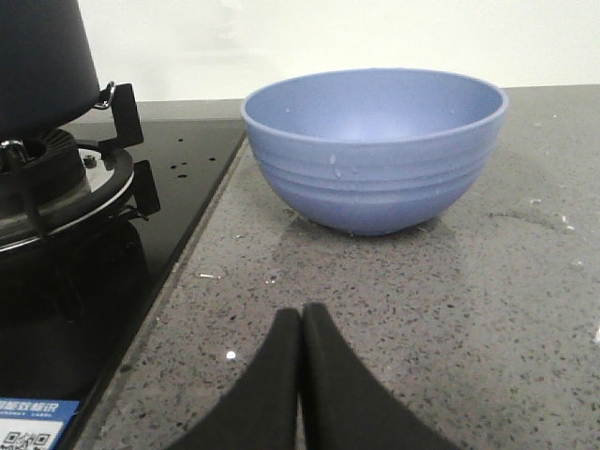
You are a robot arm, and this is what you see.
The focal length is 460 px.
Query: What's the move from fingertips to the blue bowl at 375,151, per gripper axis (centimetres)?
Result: The move is 3.2 cm right, 2.6 cm up and 10.0 cm forward.
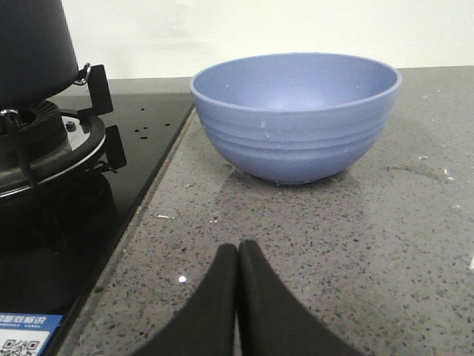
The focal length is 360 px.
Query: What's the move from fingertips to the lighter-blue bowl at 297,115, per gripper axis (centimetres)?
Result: The move is 3.3 cm right, 2.9 cm up and 10.0 cm forward.
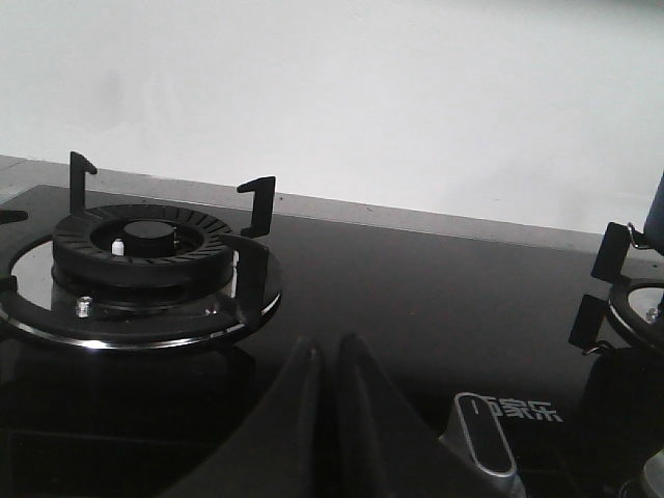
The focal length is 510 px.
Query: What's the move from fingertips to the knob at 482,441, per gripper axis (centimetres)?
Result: The move is 5.5 cm right, 6.4 cm down and 4.8 cm forward.
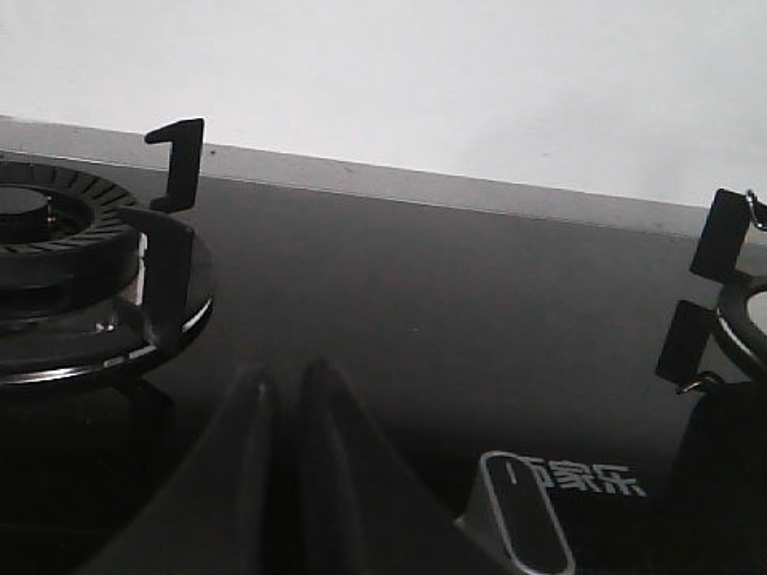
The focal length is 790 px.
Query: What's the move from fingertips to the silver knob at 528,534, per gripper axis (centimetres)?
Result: The move is 5.5 cm right, 6.4 cm down and 4.5 cm forward.
